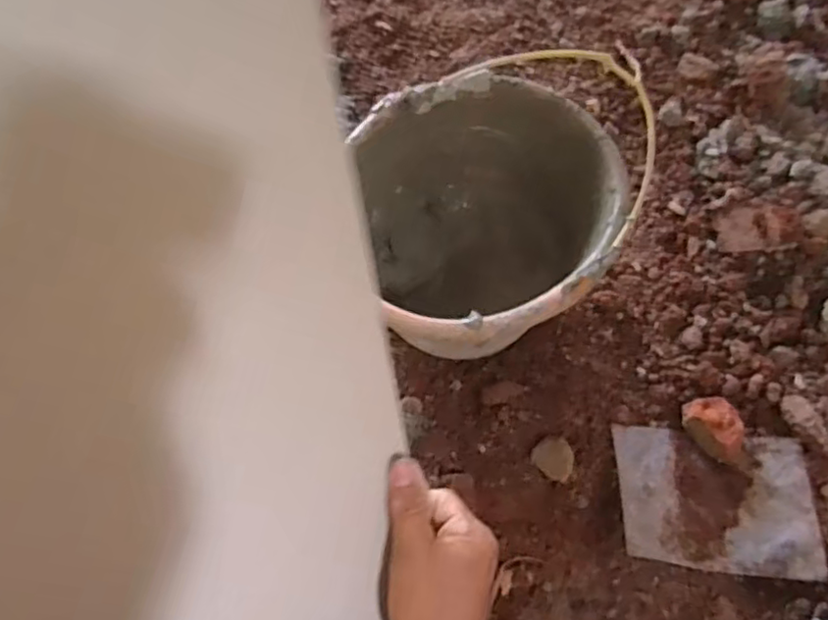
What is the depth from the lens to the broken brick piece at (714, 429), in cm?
65.4
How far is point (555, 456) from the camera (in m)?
0.629
